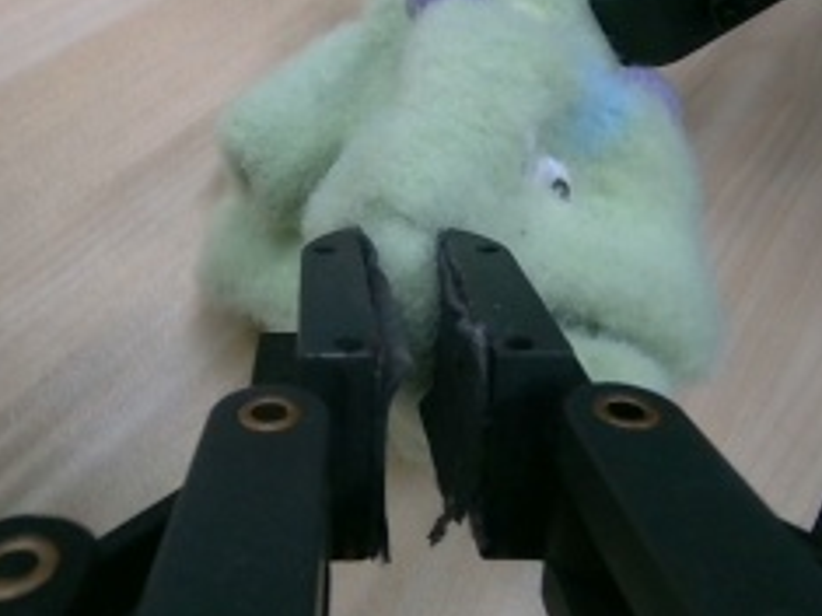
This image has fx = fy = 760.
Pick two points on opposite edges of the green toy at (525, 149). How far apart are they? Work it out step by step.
Physical size ~ 8.6 cm
Opposite edges: (221, 141), (693, 154)
Apparent size = sqrt((693 - 221)**2 + (154 - 141)**2) = 472 px
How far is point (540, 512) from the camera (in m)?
0.077
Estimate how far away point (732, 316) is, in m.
0.178
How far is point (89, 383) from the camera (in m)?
0.140
